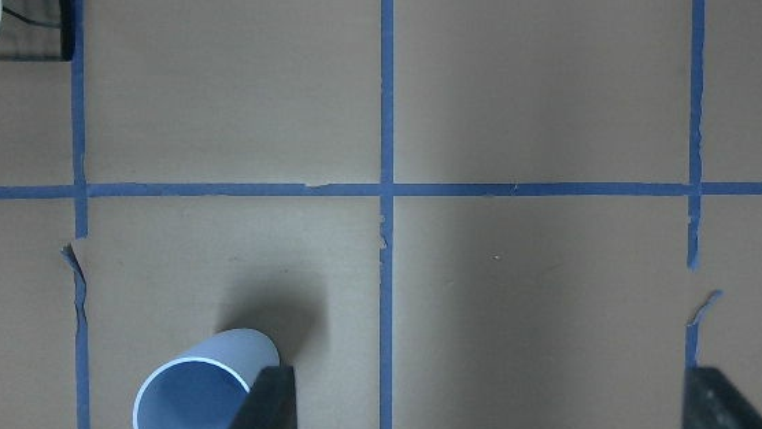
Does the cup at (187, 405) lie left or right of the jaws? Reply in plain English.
Compared with the jaws, the cup at (187, 405) is off to the left.

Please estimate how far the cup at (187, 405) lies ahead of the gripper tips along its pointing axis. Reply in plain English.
Along the tool axis, the cup at (187, 405) sits beyond the tool tip by 11.0 in.

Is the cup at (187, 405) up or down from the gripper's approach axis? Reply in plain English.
To aim directly at the cup at (187, 405), the end effector must shift, in its own frame, down.

